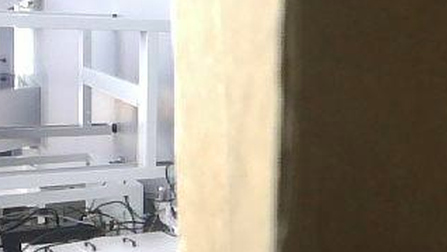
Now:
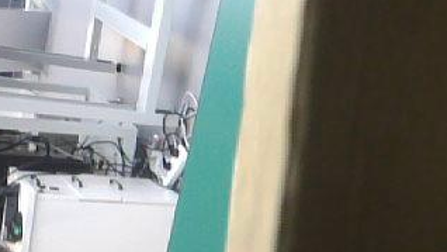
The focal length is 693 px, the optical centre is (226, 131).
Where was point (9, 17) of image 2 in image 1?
out of view
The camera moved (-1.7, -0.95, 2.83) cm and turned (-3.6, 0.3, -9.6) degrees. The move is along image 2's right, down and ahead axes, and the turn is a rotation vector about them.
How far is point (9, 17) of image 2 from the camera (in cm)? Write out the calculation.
Same point in image 1: out of view, so can't triangulate
Depth by eye ~ 343.6 cm
